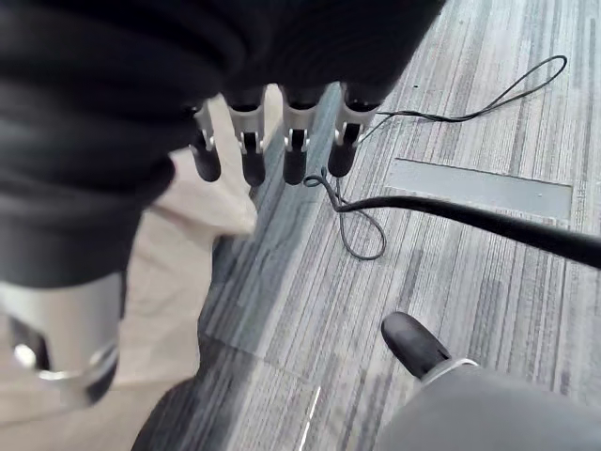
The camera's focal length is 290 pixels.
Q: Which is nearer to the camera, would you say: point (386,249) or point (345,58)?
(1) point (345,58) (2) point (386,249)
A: 1
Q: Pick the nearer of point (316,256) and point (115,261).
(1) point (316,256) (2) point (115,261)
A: 2
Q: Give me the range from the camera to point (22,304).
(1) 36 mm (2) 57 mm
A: 2
